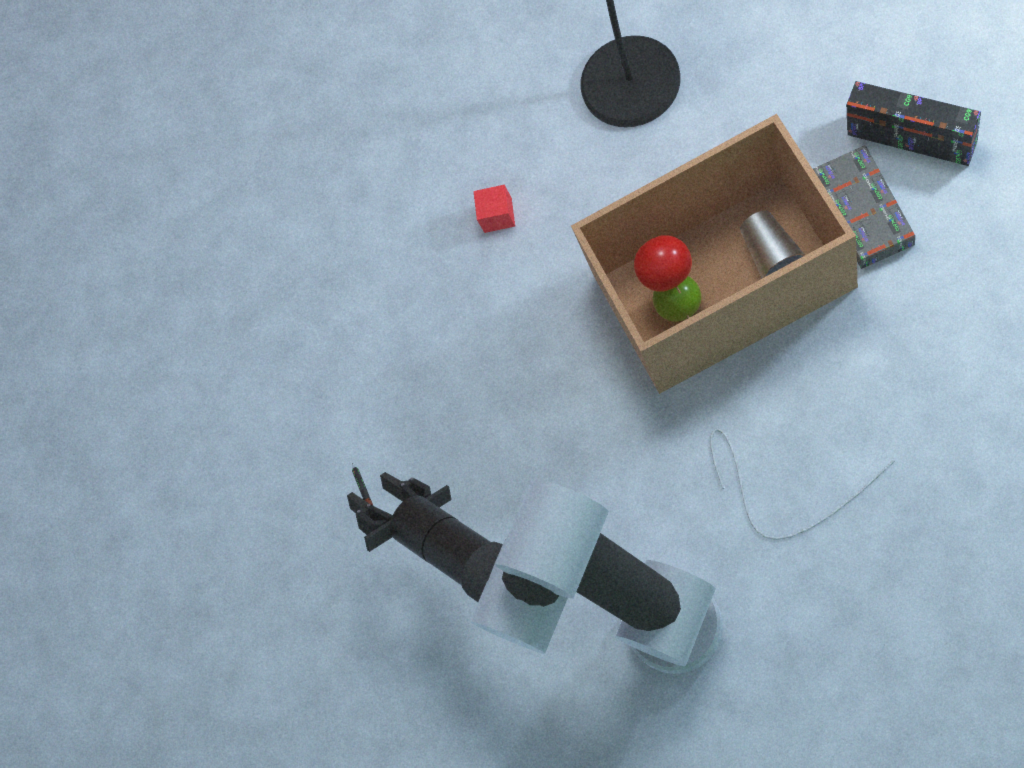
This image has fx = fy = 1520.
distance from camera to the box at <866, 205> - 7 ft
point-to-point distance the cup at <769, 243>–pixel <338, 460> - 2 ft
the cup at <769, 243> z-depth - 7 ft
pixel <338, 460> range from camera - 7 ft
pixel <602, 263> camera distance - 7 ft
pixel <660, 77> observed depth - 7 ft
distance from pixel <217, 550> to the box at <866, 205> - 3 ft
